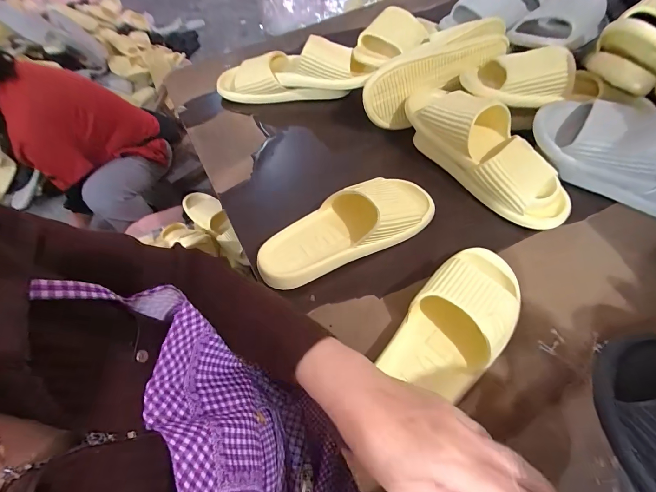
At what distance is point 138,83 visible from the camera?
175.7cm

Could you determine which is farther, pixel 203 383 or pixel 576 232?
pixel 576 232

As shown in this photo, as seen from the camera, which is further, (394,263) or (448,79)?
(448,79)

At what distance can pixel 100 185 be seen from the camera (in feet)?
3.524

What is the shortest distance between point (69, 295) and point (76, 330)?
0.076ft

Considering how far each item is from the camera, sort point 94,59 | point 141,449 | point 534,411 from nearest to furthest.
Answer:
1. point 141,449
2. point 534,411
3. point 94,59

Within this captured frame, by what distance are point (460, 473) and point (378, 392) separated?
0.222 feet

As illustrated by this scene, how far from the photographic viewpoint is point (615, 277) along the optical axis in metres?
0.408

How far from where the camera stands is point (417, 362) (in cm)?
34.2

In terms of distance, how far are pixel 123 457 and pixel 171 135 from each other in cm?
145.8

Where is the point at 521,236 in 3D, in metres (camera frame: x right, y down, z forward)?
(0.264, -0.013, 0.447)

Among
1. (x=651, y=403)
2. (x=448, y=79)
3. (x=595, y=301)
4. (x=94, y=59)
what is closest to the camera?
(x=651, y=403)

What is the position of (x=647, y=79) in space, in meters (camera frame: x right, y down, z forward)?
(0.427, -0.223, 0.441)

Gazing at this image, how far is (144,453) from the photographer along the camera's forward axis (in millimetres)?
205

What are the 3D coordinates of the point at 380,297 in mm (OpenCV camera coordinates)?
(65, 64, 408)

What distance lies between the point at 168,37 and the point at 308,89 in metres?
1.949

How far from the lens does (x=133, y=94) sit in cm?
177.7

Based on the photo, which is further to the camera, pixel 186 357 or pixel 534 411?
pixel 534 411

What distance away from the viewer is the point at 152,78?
174.1 centimetres

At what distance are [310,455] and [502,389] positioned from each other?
28.7cm

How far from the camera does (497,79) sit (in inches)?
19.24

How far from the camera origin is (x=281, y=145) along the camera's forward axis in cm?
54.3

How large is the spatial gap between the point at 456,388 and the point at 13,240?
14.79 inches
